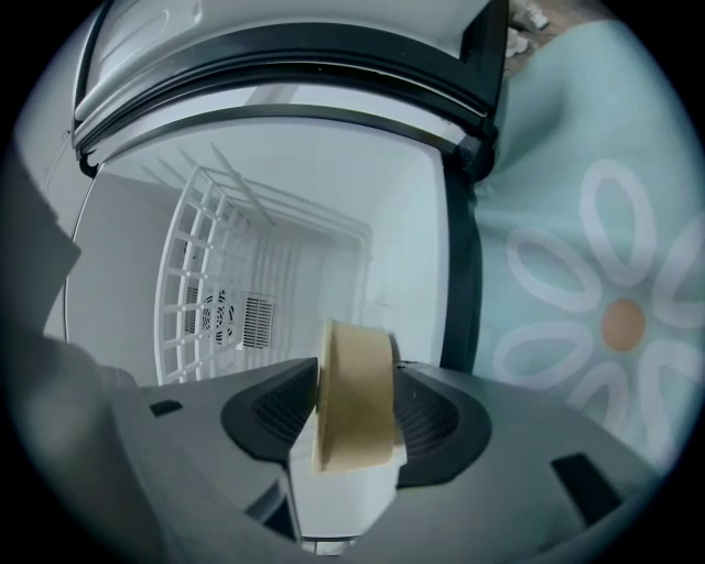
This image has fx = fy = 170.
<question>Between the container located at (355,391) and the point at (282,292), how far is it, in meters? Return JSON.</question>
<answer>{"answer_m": 0.230}</answer>
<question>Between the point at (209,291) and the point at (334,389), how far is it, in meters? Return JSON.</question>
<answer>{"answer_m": 0.307}</answer>
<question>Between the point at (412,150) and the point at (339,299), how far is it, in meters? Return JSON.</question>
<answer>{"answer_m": 0.236}</answer>
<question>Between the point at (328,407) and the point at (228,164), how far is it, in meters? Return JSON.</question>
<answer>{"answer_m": 0.213}</answer>
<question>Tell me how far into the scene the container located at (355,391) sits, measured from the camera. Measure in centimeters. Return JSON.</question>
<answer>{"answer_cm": 8.8}</answer>
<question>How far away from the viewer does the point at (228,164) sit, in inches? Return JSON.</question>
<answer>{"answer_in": 4.6}</answer>
